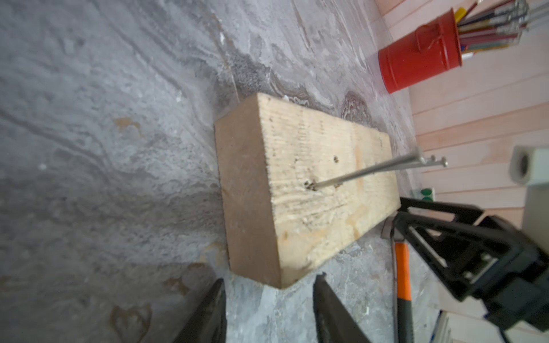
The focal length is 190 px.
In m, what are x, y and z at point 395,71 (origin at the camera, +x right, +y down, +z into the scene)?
(0.247, -0.191, 0.378)

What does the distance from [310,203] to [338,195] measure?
3.1 centimetres

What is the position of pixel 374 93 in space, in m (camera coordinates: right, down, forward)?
(0.186, -0.135, 0.340)

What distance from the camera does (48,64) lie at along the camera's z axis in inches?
2.65

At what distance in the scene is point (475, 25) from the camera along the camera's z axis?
0.294 m

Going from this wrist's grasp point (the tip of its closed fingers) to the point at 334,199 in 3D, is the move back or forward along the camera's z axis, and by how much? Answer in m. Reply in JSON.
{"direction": "forward", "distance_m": 0.018}

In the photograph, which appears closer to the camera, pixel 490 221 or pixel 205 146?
pixel 205 146

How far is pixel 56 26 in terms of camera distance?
70 millimetres

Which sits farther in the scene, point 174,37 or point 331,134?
point 331,134

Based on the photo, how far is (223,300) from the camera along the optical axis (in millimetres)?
88

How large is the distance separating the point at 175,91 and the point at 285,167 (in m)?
0.066

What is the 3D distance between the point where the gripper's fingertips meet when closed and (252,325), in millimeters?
34

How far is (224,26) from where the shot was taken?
0.408ft

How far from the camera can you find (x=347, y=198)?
12.7 cm

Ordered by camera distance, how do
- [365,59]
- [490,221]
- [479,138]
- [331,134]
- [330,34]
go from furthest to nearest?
1. [479,138]
2. [365,59]
3. [330,34]
4. [490,221]
5. [331,134]

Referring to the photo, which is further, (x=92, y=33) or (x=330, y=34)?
(x=330, y=34)

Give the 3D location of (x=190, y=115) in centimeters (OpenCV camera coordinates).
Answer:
(-4.1, -2.9, 10.1)

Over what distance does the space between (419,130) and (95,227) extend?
2.699ft

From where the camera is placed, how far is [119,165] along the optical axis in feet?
0.254

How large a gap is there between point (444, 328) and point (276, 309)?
0.680m

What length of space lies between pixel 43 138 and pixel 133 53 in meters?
0.047

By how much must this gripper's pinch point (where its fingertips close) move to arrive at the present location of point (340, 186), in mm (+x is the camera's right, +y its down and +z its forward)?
(45, -44, 27)

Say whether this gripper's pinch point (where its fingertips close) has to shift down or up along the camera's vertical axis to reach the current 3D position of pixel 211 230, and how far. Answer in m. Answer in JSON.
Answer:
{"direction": "up", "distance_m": 0.024}

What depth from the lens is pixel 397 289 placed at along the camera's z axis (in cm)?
26.7

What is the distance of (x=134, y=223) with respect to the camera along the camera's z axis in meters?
0.078

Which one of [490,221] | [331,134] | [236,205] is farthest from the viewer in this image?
[490,221]

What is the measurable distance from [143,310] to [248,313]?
0.181 feet
